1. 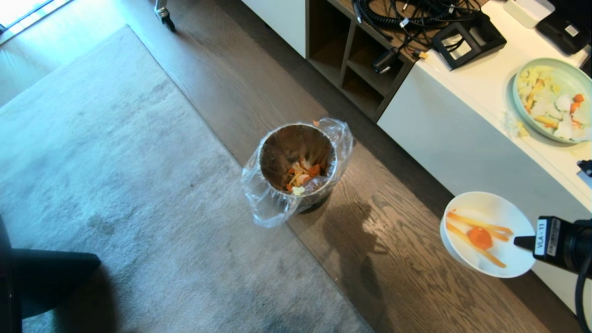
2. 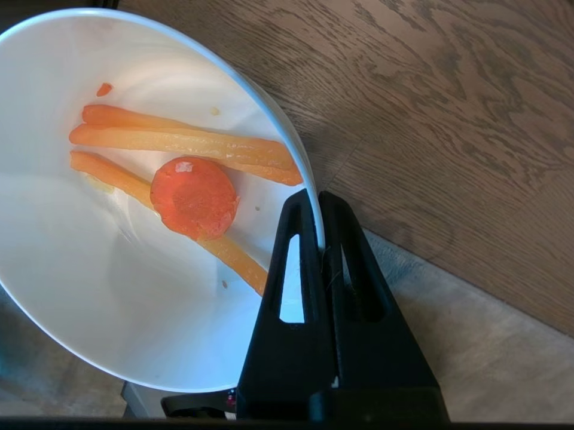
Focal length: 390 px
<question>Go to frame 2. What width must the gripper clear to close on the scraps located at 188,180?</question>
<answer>About 32 mm.</answer>
